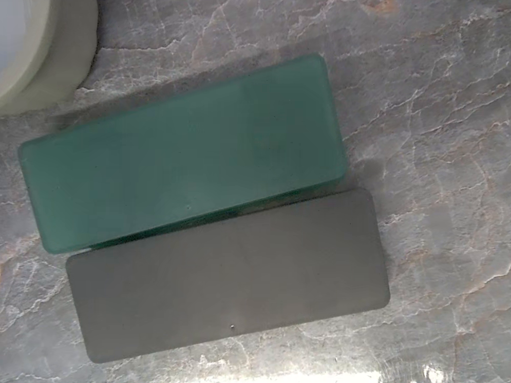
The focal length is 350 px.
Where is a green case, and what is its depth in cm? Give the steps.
Location: (157, 168)
Endpoints: (32, 204), (335, 114)
Size in pixels = √((335 - 32)² + (204 - 114)²) = 316 px
Real size ≈ 18.8 cm
Depth = focal length · real size / size in pixels = 350 · 18.8 / 316 = 20.8 cm
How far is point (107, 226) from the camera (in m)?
0.207
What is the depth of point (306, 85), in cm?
19.1
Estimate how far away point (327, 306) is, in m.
0.202
